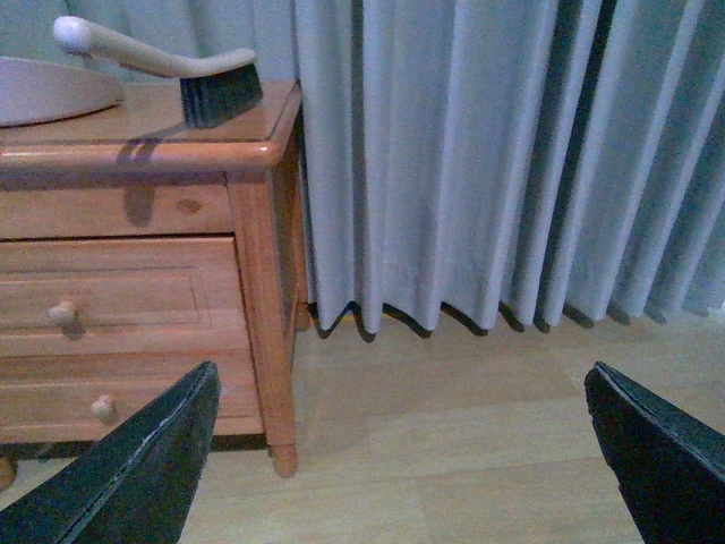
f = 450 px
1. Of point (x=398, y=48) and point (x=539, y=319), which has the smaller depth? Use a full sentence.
Measured from the camera, the closer of point (x=398, y=48) and point (x=539, y=319) is point (x=398, y=48).
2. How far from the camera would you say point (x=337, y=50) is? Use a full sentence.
The estimated depth of point (x=337, y=50) from the camera is 69.2 centimetres.
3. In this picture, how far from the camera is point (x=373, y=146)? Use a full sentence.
The depth of point (x=373, y=146) is 73.2 centimetres.
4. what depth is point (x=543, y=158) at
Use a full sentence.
By my estimate, point (x=543, y=158) is 76.4 centimetres from the camera.
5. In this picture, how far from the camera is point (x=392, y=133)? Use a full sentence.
Point (x=392, y=133) appears at a camera distance of 75.5 centimetres.
